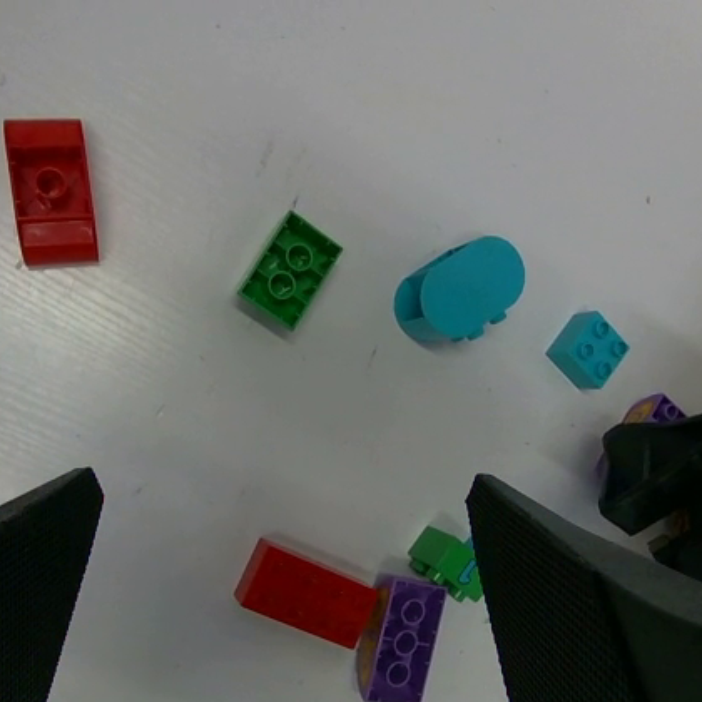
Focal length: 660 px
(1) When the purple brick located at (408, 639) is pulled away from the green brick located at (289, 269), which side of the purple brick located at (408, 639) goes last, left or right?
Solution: Left
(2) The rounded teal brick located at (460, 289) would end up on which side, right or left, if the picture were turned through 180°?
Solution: Left
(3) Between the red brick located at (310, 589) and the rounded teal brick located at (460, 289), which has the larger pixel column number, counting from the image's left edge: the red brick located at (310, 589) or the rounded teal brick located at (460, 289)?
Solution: The rounded teal brick
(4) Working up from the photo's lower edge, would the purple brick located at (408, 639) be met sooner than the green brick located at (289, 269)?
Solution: Yes
